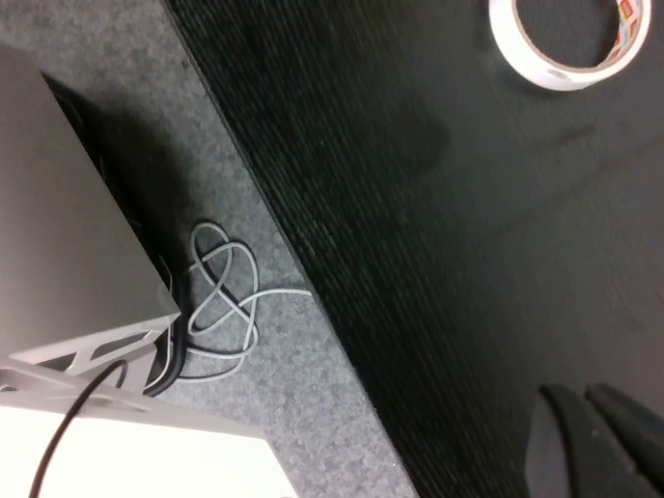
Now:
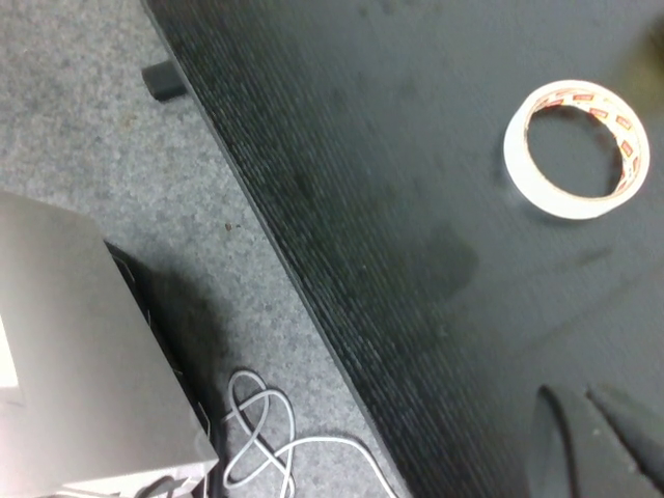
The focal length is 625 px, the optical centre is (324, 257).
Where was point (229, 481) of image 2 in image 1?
[194, 329]
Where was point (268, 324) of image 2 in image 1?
[230, 174]
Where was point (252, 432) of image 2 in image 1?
[216, 283]
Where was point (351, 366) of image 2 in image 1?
[303, 253]
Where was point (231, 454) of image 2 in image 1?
[195, 304]
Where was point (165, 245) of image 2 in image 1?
[116, 83]
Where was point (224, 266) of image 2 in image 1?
[182, 109]
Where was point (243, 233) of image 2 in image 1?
hidden
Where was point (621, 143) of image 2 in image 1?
[621, 1]
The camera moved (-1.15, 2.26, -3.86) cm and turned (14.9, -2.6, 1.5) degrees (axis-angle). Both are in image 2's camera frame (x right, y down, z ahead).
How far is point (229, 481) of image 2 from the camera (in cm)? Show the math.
Match in image 1: (194, 329)
Lens distortion: small
Without the rotation = (194, 329) rotated by (-14.9, 2.6, -1.5) degrees = (220, 505)
Disparity in y = 505 - 481 = 24 px
Pixels from centre = 505 - 257 = 248 px
Depth = (focal length × move down - pixels from centre × move ahead) / disparity = (625 × 2.26 - 248 × (-3.86)) / 24 = (1412.5 - (-957.28)) / 24 = 2369.78 / 24 = 98.7 cm
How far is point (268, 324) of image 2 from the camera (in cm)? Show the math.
Match in image 1: (230, 174)
Lens distortion: small
Without the rotation = (230, 174) rotated by (-14.9, 2.6, -1.5) degrees = (259, 340)
Disparity in y = 340 - 324 = 16 px
Pixels from centre = 340 - 257 = 83 px
Depth = (focal length × move down - pixels from centre × move ahead) / disparity = (625 × 2.26 - 83 × (-3.86)) / 16 = (1412.5 - (-320.38)) / 16 = 1732.88 / 16 = 108.3 cm
